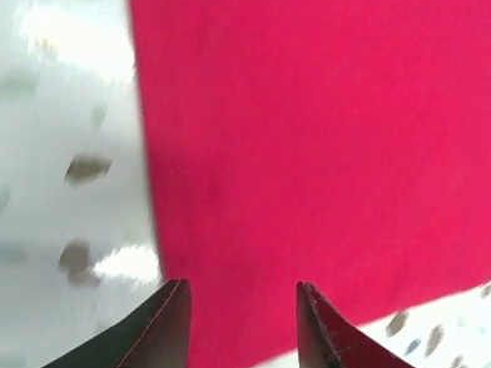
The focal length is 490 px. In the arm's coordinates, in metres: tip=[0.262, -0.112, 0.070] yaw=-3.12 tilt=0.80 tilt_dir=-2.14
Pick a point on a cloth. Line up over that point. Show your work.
Cloth: at (401, 100)
Spot straight below the gripper: (174, 245)
Offset right in the image: about 0.119 m
Offset up in the image: about 0.059 m
Image right, in the arm's axes = (cos(yaw), sin(yaw)) = (cos(-3.12), sin(-3.12)) = (-1.000, -0.022)
Image up, in the arm's axes = (-sin(yaw), cos(yaw)) = (0.022, -1.000)
Move = offset right * image right + offset up * image up = 0.119 * (-1.000, -0.022) + 0.059 * (0.022, -1.000) = (-0.118, -0.062) m
Goal = tip + move = (0.262, -0.112) + (-0.118, -0.062) = (0.144, -0.174) m
Distance to move = sqrt((-0.118)^2 + (-0.062)^2) = 0.133 m
Lined up to begin with (within 0.02 m)? 0.133 >= 0.02, so no
